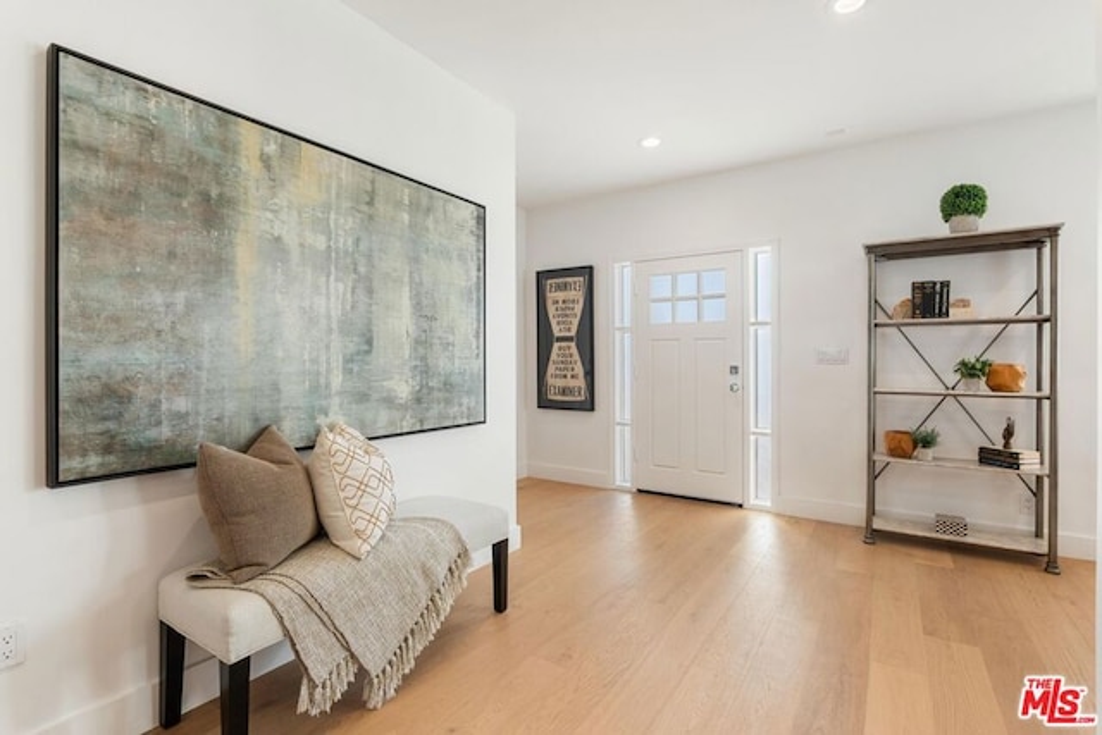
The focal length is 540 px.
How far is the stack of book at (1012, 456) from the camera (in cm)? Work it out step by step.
Edge pixels: (977, 455), (1040, 461)
Physical size ≈ 35.4 cm
Size in pixels = √((1040 - 977)² + (461 - 455)²) = 63 px
Depth = focal length · physical size / size in pixels = 540 · 35.4 / 63 = 303.4 cm
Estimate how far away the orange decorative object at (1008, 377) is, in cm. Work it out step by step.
Edge pixels: (985, 377), (1026, 377)
Physical size ≈ 23.1 cm
Size in pixels = 1026 - 985 = 41 px
Depth = focal length · physical size / size in pixels = 540 · 23.1 / 41 = 304.2 cm
